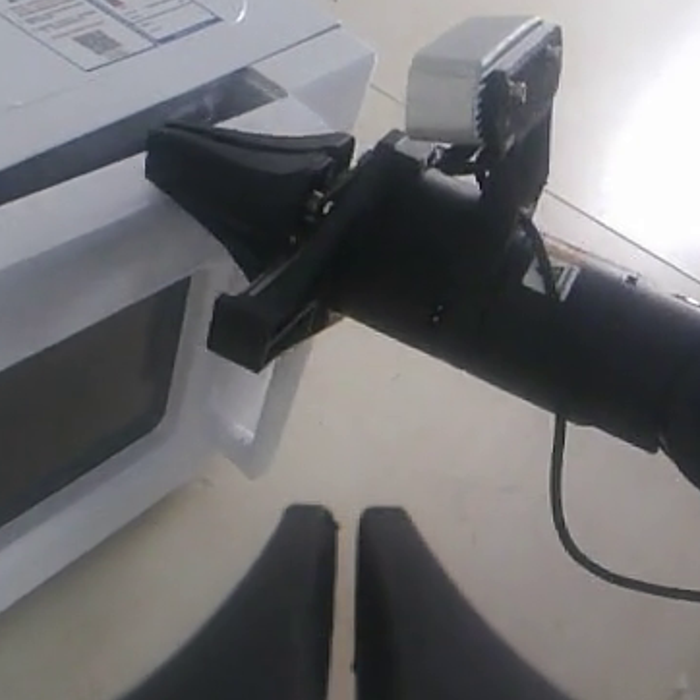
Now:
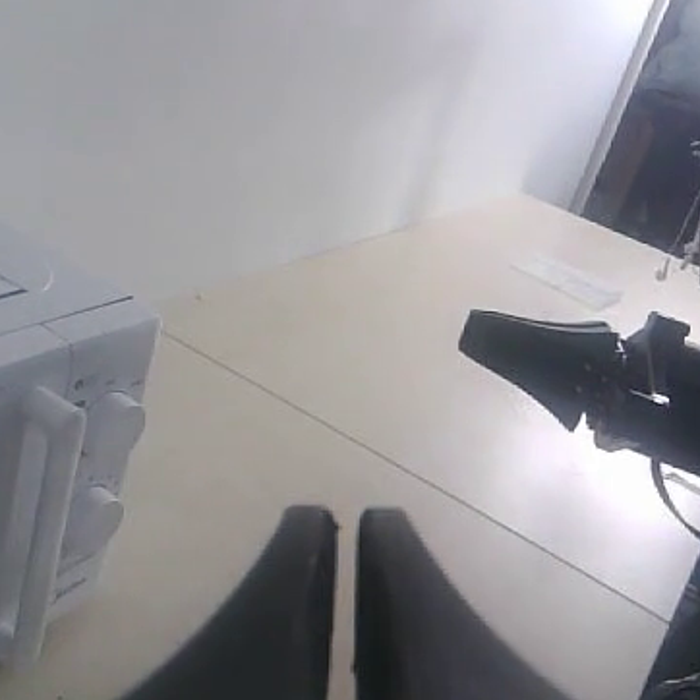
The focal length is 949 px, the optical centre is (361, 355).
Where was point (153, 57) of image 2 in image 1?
out of view
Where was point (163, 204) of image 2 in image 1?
out of view
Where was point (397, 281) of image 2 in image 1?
out of view
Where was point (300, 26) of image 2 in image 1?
out of view
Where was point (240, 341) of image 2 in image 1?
[388, 56]
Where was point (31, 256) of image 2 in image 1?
out of view
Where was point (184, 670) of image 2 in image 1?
on the gripper
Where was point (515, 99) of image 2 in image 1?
out of view
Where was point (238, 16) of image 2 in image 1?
out of view
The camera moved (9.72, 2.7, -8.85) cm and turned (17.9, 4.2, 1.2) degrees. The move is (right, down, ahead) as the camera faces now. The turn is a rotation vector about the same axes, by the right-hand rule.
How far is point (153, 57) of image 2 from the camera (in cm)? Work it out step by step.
Same point in image 1: out of view, so can't triangulate
Estimated depth ≈ 96.6 cm
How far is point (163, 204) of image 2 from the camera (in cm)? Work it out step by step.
Same point in image 1: out of view, so can't triangulate
Estimated depth ≈ 109.1 cm
